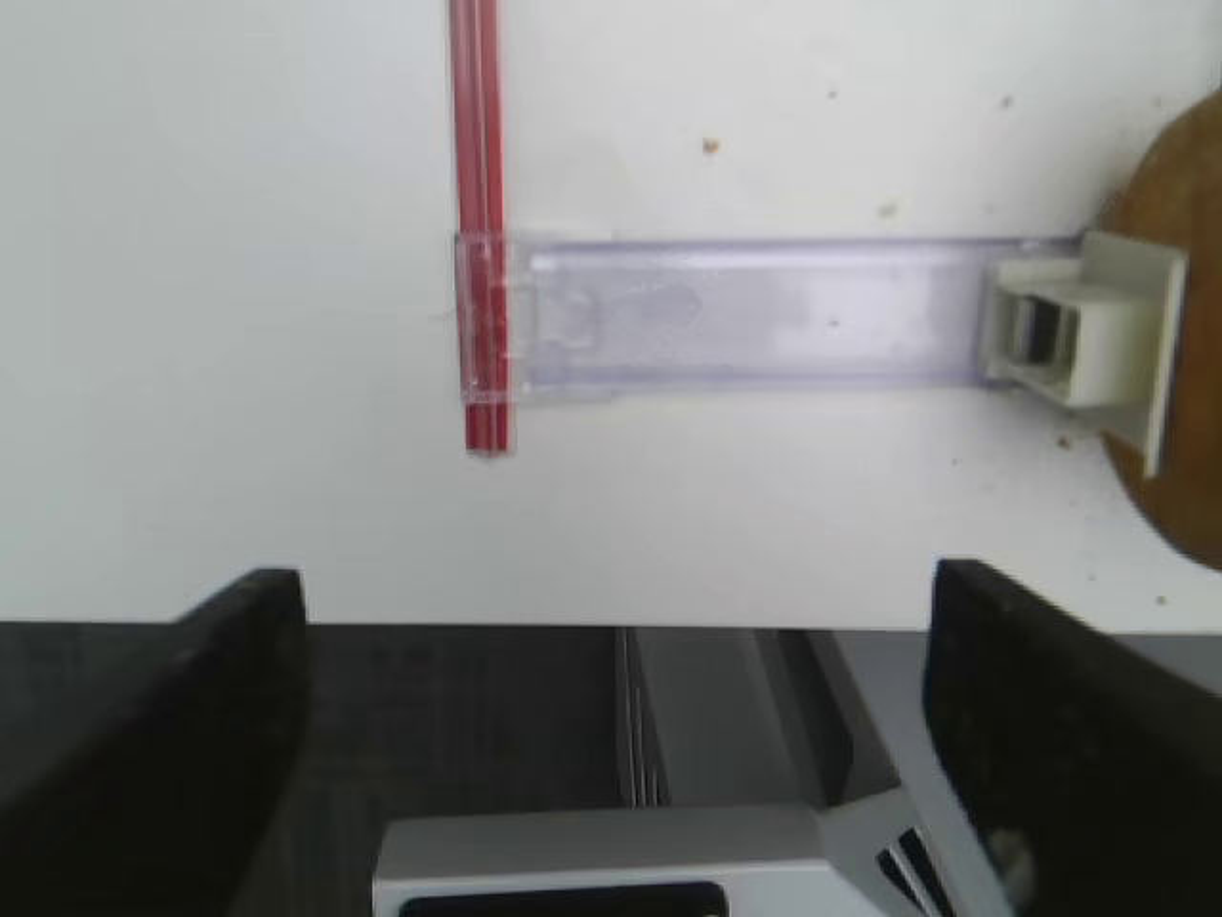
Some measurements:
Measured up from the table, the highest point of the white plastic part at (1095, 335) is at 56 mm.
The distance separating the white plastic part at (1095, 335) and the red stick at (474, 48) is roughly 139 mm.
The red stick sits 203 mm from the camera.
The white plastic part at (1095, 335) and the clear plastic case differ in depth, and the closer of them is the white plastic part.
